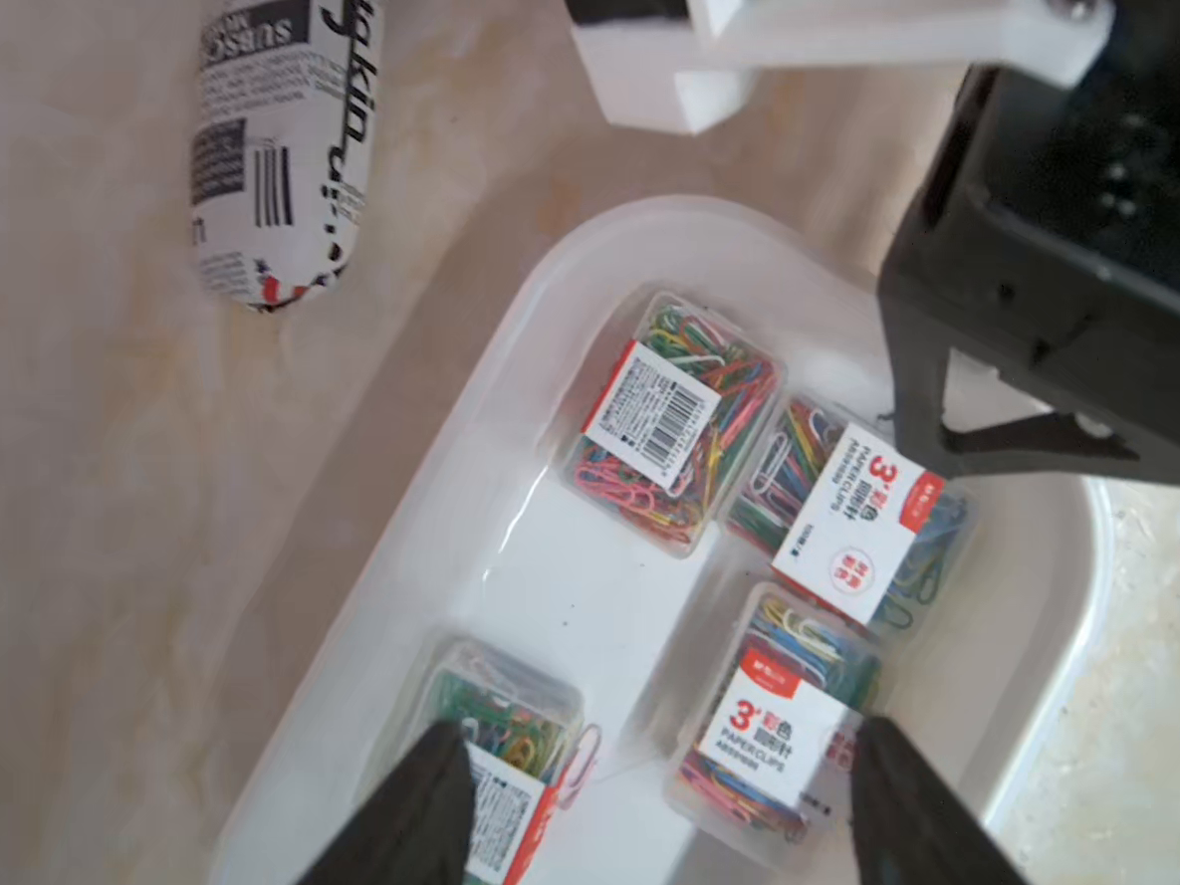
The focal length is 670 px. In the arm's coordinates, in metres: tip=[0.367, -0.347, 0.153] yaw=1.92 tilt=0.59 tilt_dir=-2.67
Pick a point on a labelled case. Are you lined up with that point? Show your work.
Labelled case: at (764, 737)
Going straight down, the gripper lands at: (689, 581)
Gap right in the picture ≈ 0.022 m
Gap up in the picture ≈ -0.038 m
Picture right, in the arm's axes = (cos(yaw), sin(yaw)) = (cos(1.92), sin(1.92)) = (-0.342, 0.940)
Picture up, in the arm's axes = (-sin(yaw), cos(yaw)) = (-0.940, -0.342)
Move = gap right * picture right + gap up * picture up = 0.022 * (-0.342, 0.940) + (-0.038) * (-0.940, -0.342) = (0.028, 0.034) m
New position = tip + move = (0.367, -0.347) + (0.028, 0.034) = (0.395, -0.313) m
Distance to move = sqrt(0.028^2 + 0.034^2) = 0.044 m
Lined up (within 0.02 m)? 0.044 >= 0.02, so no
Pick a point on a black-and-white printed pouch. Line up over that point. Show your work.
Black-and-white printed pouch: at (289, 64)
Going straight down, the gripper lands at: (689, 581)
Gap right in the picture ≈ -0.125 m
Gap up in the picture ≈ 0.157 m
Picture right, in the arm's axes = (cos(yaw), sin(yaw)) = (cos(1.92), sin(1.92)) = (-0.342, 0.940)
Picture up, in the arm's axes = (-sin(yaw), cos(yaw)) = (-0.940, -0.342)
Move = gap right * picture right + gap up * picture up = -0.125 * (-0.342, 0.940) + 0.157 * (-0.940, -0.342) = (-0.105, -0.171) m
New position = tip + move = (0.367, -0.347) + (-0.105, -0.171) = (0.262, -0.518) m
Distance to move = sqrt((-0.105)^2 + (-0.171)^2) = 0.201 m
Already lined up (within 0.02 m)? 0.201 >= 0.02, so no
